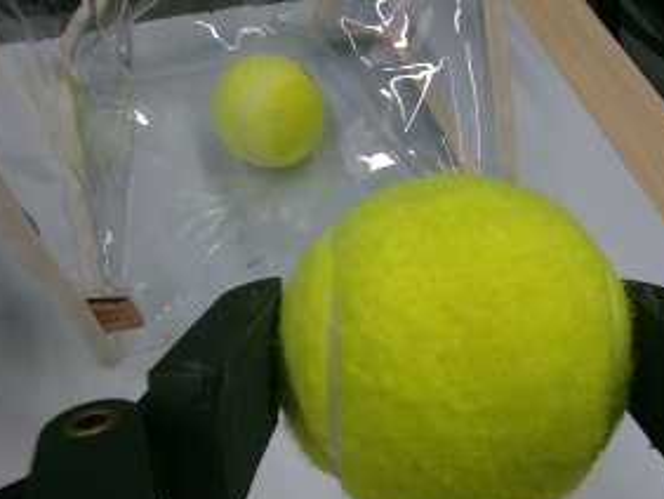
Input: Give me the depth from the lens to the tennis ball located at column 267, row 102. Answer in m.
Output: 0.289
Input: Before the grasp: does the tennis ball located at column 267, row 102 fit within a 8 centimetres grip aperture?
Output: Yes
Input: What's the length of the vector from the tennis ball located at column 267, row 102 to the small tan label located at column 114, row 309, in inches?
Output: 5.4
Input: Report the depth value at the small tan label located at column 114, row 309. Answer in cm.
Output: 23.6
